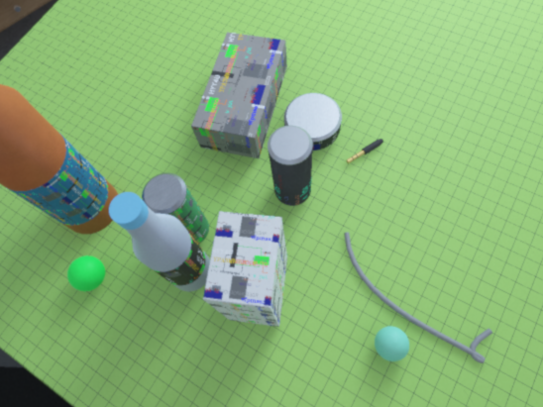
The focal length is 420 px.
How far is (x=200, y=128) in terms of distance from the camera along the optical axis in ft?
1.954

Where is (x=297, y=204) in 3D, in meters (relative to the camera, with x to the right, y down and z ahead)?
(0.037, 0.001, 0.598)

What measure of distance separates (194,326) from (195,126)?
0.908 ft

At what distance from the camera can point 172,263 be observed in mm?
448

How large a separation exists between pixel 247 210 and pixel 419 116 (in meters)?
0.299

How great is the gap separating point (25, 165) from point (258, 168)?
1.021ft

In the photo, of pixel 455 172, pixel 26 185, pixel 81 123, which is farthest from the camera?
pixel 81 123

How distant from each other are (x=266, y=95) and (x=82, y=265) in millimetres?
345

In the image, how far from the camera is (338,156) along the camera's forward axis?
0.630 m

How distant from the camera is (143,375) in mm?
530

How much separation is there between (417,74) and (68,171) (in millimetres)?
535

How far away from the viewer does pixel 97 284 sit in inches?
21.86

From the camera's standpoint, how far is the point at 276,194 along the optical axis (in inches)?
23.34

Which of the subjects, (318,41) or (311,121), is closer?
(311,121)

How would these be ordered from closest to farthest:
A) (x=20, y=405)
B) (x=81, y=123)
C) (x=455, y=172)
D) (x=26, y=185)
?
(x=26, y=185)
(x=455, y=172)
(x=81, y=123)
(x=20, y=405)

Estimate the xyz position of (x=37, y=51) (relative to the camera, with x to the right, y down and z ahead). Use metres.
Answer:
(-0.432, -0.280, 0.760)

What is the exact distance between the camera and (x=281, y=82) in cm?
68.5

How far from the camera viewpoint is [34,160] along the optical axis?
1.438 ft

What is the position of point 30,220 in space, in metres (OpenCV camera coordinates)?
(-0.368, 0.026, 0.627)

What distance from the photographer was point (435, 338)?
1.717 feet

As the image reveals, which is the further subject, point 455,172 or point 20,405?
point 20,405

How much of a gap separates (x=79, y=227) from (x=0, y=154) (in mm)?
197
